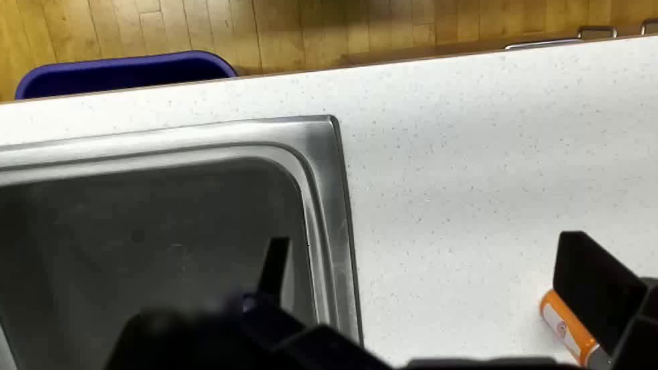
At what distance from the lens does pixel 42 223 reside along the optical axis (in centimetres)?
61.9

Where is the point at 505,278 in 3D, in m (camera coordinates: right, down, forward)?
(0.201, 0.107, 0.559)

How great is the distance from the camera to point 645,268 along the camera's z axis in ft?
1.845

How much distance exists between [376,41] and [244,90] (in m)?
0.841

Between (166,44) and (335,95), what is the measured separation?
2.900ft

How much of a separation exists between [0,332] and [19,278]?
77 mm

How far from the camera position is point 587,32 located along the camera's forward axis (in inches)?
49.65

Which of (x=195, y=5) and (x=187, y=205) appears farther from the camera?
(x=195, y=5)

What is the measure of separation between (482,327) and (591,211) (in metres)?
0.180

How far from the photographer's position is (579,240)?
14.8 cm

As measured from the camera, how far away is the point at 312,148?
19.47 inches

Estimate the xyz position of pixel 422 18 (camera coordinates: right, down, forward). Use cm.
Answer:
(23.2, -41.4, 124.3)

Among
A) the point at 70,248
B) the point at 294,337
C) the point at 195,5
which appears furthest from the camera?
the point at 195,5

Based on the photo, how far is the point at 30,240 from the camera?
610 mm

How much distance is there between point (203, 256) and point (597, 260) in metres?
0.589

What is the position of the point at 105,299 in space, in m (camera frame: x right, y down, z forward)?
(-0.310, 0.159, 0.682)

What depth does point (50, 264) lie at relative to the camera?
650 mm

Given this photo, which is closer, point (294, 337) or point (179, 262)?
point (294, 337)

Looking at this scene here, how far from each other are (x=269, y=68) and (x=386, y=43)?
30.2cm

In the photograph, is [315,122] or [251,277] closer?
[315,122]

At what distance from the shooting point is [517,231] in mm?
543

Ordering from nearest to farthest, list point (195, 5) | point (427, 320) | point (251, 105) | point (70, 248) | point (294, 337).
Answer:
point (294, 337) → point (251, 105) → point (427, 320) → point (70, 248) → point (195, 5)

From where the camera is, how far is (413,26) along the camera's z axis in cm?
124.7
